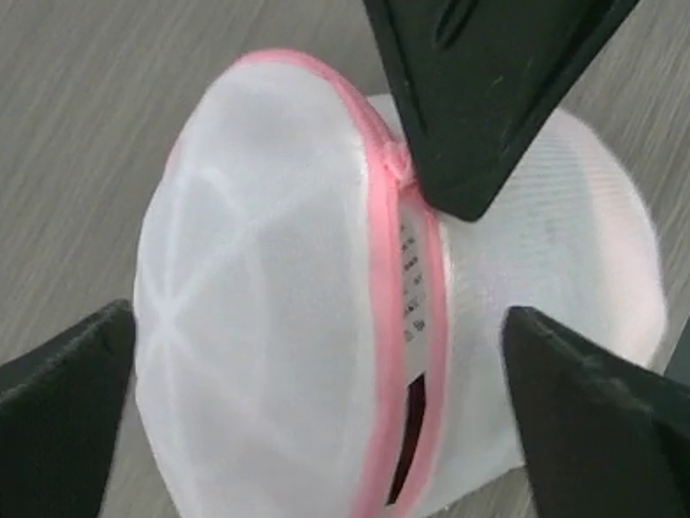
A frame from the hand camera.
Please estimate the fingertips' distance from the bag at <322, 392>.
A. 2.7cm
B. 1.6cm
Answer:
B
